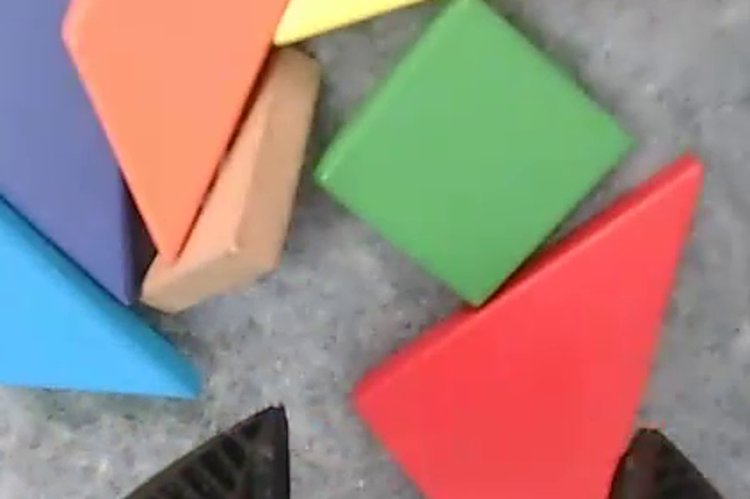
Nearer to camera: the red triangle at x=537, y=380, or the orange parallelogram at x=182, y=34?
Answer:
the orange parallelogram
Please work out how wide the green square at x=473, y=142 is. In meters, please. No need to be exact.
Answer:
Looks like 0.04 m.
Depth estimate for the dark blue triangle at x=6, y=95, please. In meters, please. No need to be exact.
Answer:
Approximately 0.12 m.
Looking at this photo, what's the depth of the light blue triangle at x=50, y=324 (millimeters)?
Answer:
Maybe 132 mm.
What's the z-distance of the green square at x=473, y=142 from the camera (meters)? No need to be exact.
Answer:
Estimated at 0.12 m.
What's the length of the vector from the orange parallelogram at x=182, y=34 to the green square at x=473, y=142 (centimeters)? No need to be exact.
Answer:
It's about 5 cm.
